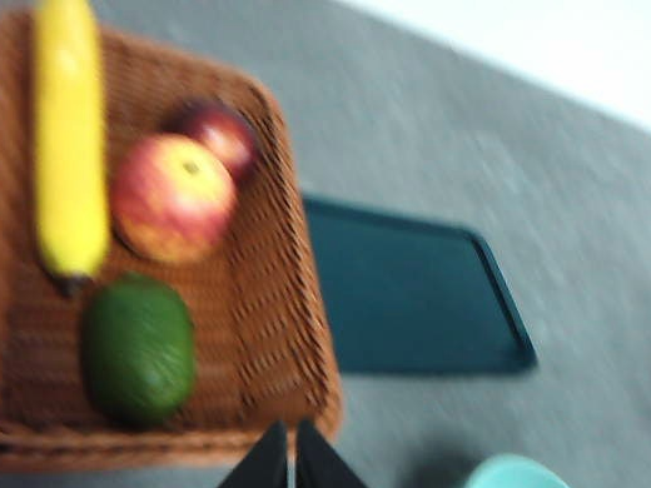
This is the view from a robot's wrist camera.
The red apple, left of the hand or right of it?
left
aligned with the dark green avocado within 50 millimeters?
No
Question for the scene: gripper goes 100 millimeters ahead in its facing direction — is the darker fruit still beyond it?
Yes
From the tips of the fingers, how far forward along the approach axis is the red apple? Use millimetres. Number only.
210
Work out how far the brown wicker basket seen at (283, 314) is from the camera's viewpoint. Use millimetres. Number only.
344
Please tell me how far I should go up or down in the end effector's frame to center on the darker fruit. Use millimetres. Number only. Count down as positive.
-45
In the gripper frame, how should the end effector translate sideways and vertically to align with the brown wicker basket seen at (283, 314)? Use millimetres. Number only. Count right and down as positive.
[-6, 57]
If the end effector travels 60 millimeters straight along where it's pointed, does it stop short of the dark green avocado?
Yes
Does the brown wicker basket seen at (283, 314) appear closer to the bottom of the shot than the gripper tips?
No
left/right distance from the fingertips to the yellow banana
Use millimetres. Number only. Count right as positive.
-127
